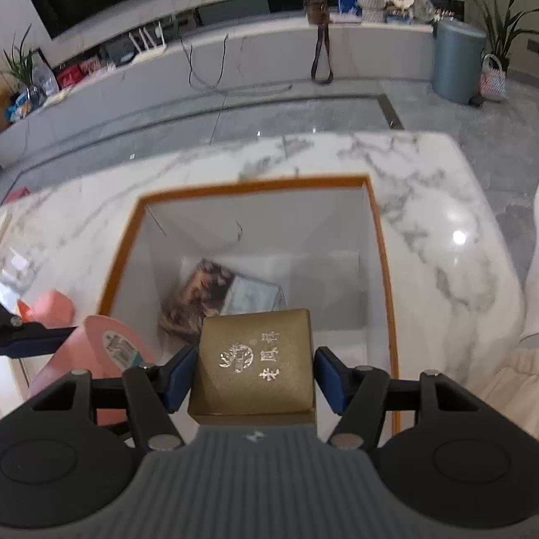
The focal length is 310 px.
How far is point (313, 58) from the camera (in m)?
1.231
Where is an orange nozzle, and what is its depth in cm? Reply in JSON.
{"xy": [25, 311], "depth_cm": 37.2}
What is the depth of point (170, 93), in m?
1.447
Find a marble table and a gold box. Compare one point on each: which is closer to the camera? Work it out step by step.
Marble table: at (428, 198), depth ≈ 35.3 cm
Gold box: at (256, 364), depth ≈ 12.3 cm
Compare the depths: 12.3 < 35.3
Closer to the camera: gold box
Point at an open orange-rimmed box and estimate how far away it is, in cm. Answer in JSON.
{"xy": [249, 187], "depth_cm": 26.4}
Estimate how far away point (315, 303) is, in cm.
31.3
